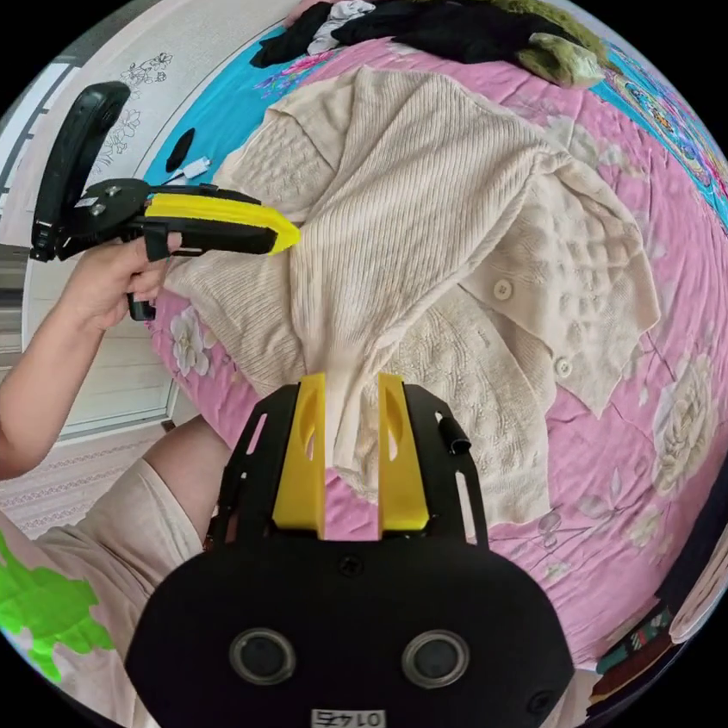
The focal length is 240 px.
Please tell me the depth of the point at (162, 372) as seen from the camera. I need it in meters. Maybe 1.165 meters.
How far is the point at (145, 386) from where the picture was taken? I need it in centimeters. That's 107.8 centimeters.
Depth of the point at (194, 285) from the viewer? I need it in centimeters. I'd say 22.7 centimeters.
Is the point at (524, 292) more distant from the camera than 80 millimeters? Yes
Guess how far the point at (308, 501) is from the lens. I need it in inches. The point at (308, 501) sits about 2.4 inches away.
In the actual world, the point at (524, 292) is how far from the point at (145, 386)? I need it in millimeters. The distance is about 1729 millimeters.
